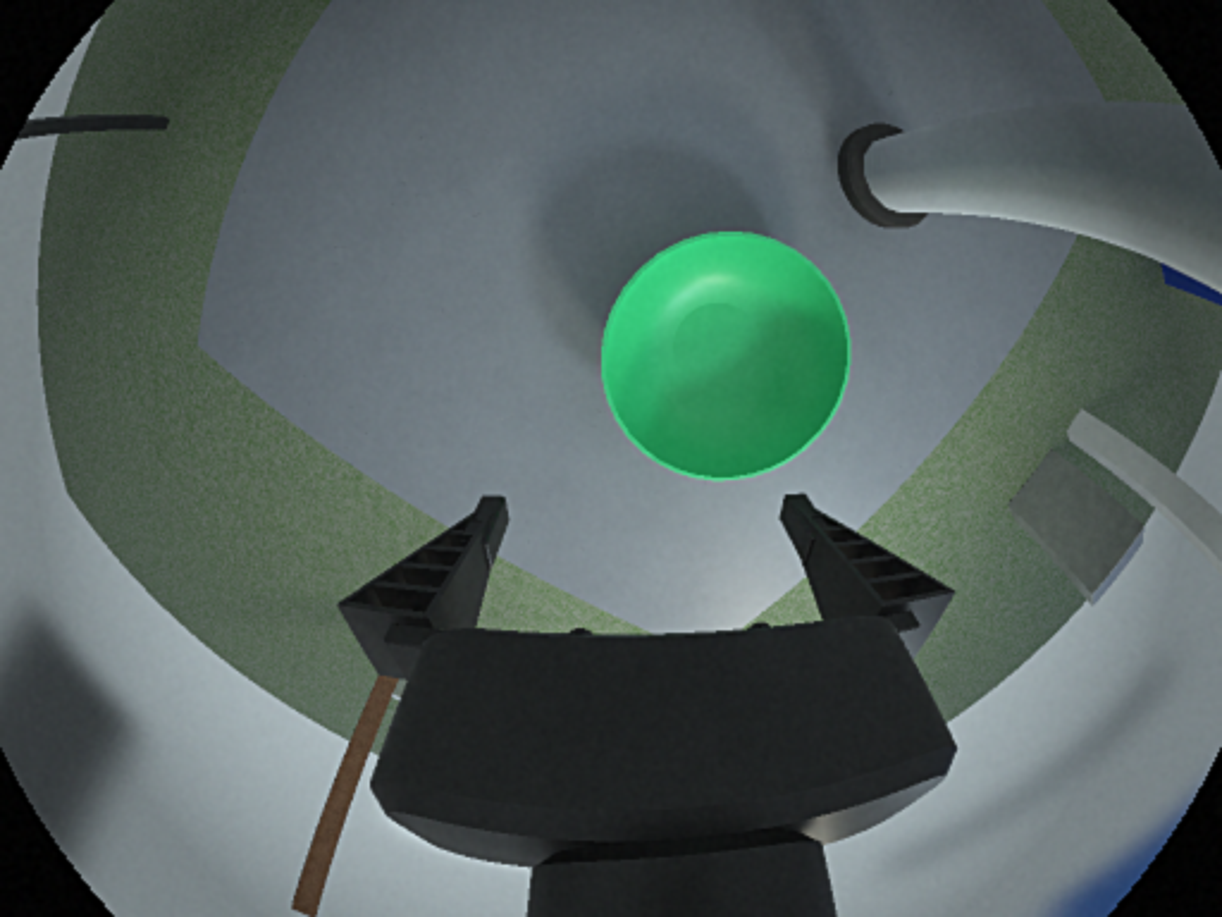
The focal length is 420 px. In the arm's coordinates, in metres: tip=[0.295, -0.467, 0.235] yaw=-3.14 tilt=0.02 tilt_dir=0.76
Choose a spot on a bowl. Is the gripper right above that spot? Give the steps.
Bowl: at (726, 357)
Going straight down, the gripper lands at: (635, 364)
Gap right in the image: about 0.073 m
Gap up in the image: about 0.004 m
Image right, in the arm's axes = (cos(yaw), sin(yaw)) = (cos(-3.14), sin(-3.14)) = (-1.000, -0.002)
Image up, in the arm's axes = (-sin(yaw), cos(yaw)) = (0.002, -1.000)
Move = gap right * image right + gap up * image up = 0.073 * (-1.000, -0.002) + 0.004 * (0.002, -1.000) = (-0.073, -0.004) m
New position = tip + move = (0.295, -0.467) + (-0.073, -0.004) = (0.222, -0.471) m
Distance to move = sqrt((-0.073)^2 + (-0.004)^2) = 0.073 m
Lined up (within 0.02 m)? 0.073 >= 0.02, so no
